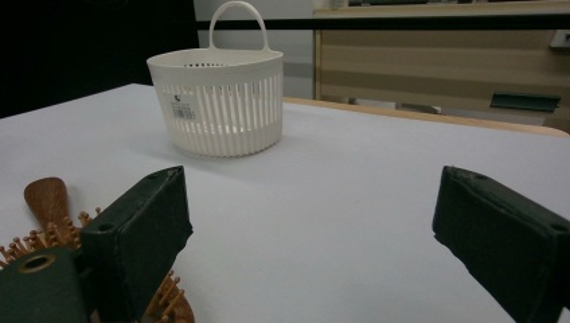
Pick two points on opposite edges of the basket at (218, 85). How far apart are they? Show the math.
Actual span ≈ 13.8 cm
Opposite edges: (160, 102), (281, 65)
Span in the image = √((281 − 160)² + (102 − 65)²) = 127 px
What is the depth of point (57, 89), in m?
1.259
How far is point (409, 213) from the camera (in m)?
0.232
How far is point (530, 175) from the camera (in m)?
0.271
